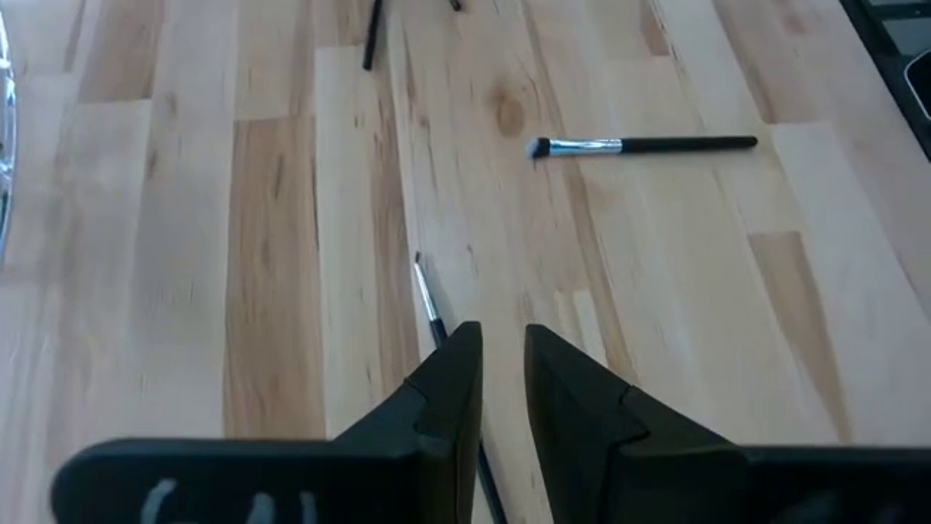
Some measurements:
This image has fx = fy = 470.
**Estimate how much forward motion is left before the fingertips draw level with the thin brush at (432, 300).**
Something like 0.109 m.

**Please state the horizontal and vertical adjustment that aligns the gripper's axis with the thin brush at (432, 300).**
Move 0.028 m to the left and 0.037 m down.

